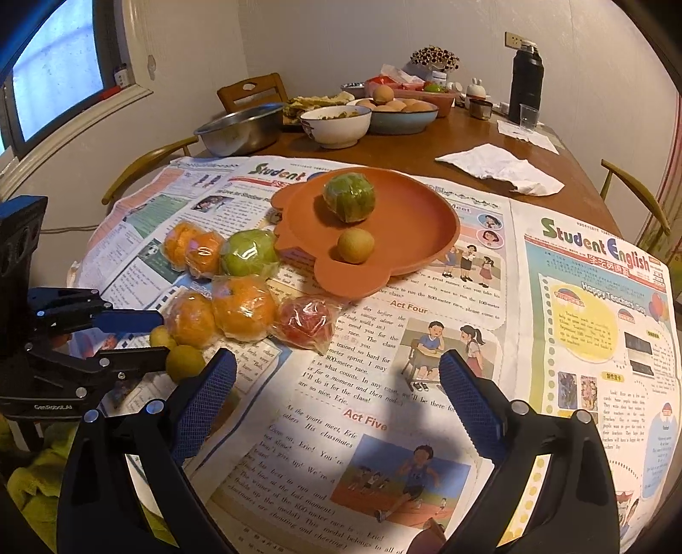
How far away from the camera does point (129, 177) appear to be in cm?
73.1

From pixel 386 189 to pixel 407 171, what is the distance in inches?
3.48

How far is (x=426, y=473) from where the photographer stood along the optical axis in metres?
0.10

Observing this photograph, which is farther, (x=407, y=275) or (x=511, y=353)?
(x=407, y=275)

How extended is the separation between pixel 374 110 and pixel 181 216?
0.36 metres

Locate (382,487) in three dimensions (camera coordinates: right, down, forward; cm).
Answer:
(2.2, 10.1, 9.7)

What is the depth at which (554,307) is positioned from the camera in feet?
0.49

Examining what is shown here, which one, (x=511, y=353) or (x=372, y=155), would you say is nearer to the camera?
(x=511, y=353)

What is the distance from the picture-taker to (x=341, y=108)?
395mm

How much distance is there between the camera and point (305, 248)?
17.7cm

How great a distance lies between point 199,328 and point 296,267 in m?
0.09

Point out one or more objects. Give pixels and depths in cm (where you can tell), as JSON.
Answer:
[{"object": "red fruit", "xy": [304, 321], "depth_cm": 14.2}, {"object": "black flask", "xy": [527, 81]}, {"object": "wrapped green fruit", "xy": [350, 197], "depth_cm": 20.5}]

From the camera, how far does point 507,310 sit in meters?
0.16

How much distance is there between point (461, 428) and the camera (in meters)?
0.11

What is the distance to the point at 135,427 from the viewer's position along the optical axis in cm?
5.1

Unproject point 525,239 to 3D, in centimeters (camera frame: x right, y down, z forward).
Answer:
(18.2, -4.0, 20.3)

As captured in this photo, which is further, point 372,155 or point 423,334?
point 372,155
